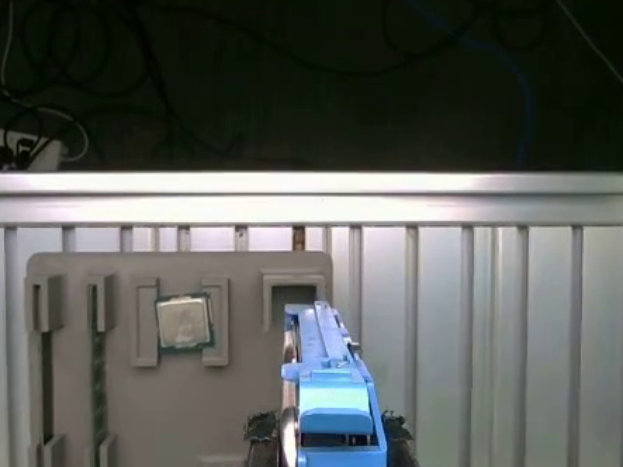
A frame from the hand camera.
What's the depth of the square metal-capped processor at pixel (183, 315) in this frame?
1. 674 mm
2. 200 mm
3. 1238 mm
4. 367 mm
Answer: 4
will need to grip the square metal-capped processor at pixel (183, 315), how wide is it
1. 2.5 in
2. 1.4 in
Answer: 2
